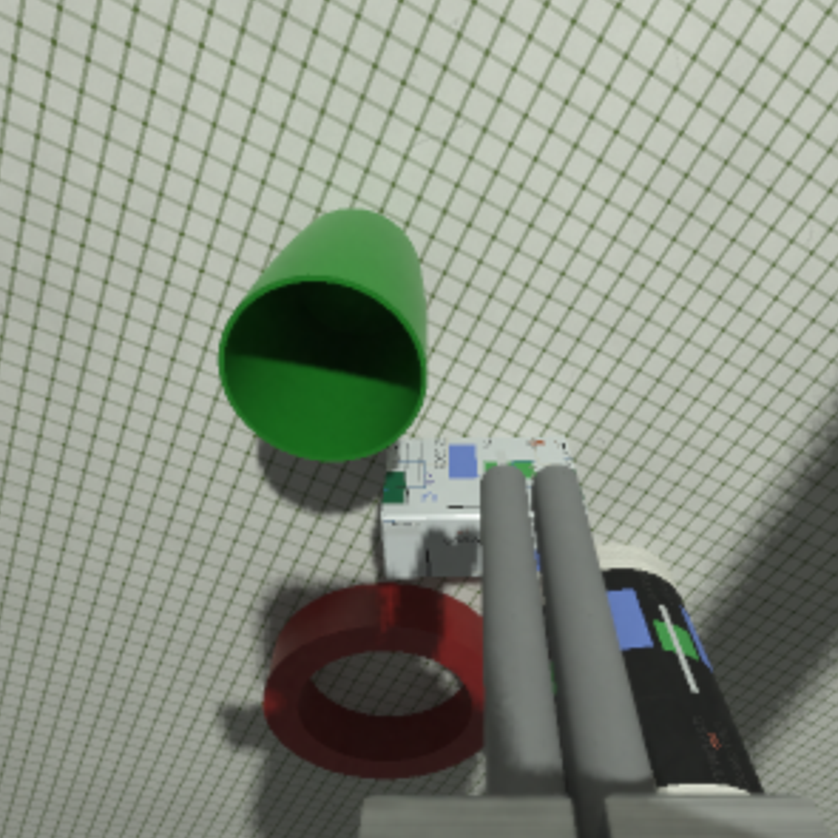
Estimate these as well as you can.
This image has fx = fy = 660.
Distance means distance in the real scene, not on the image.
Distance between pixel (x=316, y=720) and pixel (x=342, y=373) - 18.7 cm
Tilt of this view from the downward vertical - 30 degrees
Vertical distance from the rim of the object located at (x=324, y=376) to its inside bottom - 6.9 cm
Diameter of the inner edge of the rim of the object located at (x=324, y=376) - 4.4 cm
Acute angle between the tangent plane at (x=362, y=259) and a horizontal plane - 89 degrees
